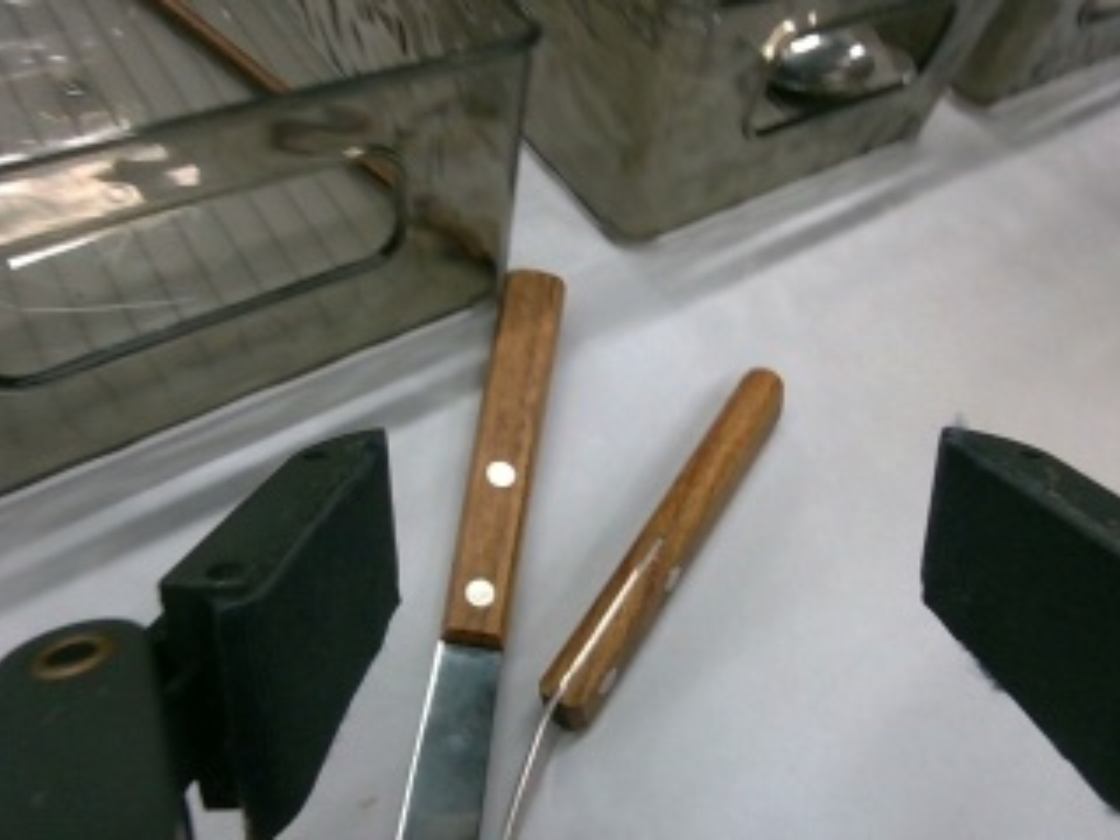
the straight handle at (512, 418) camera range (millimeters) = 178
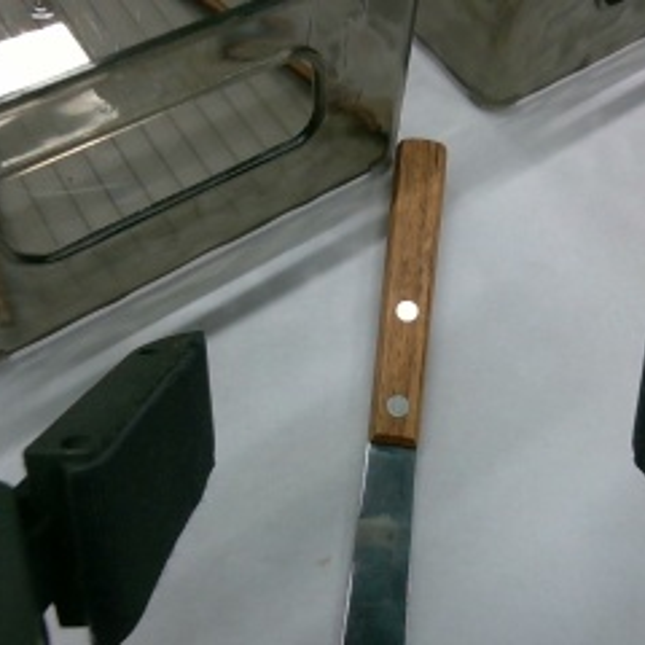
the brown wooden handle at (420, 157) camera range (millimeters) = 184
